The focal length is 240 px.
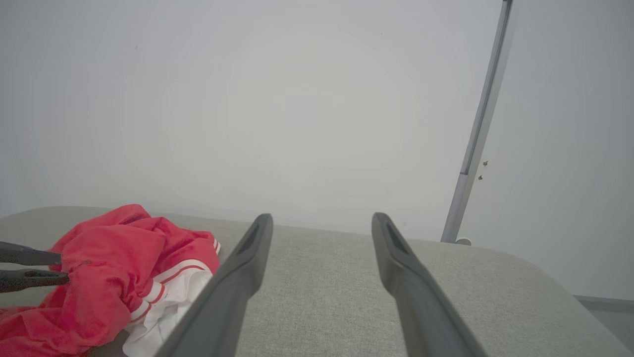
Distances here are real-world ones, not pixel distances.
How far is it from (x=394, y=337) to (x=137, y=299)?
0.834 feet

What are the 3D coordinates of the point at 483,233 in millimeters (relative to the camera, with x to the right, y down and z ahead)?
(448, 147, 647)

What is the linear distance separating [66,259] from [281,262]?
9.08 inches

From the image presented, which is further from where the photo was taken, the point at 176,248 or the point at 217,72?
the point at 217,72

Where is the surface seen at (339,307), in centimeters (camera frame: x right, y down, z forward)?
(2.7, 14.8, 28.1)

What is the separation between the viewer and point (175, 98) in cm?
51.3

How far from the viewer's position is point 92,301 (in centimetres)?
19.1

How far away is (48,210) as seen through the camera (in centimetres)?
47.9

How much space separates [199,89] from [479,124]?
2.017ft

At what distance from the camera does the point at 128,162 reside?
1.865ft

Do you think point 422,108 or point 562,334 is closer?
point 562,334

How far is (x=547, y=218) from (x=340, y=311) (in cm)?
67.6

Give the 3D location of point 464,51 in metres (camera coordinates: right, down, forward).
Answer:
(0.284, -0.244, 0.460)

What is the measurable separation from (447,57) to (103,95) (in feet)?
2.354

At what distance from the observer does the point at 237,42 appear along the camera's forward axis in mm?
472

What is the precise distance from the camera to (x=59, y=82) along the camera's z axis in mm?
504

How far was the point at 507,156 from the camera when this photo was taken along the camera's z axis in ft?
1.889

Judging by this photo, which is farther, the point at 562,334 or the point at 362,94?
the point at 362,94

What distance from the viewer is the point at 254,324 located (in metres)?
0.254

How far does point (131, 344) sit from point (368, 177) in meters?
0.478

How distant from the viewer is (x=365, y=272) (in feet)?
1.131
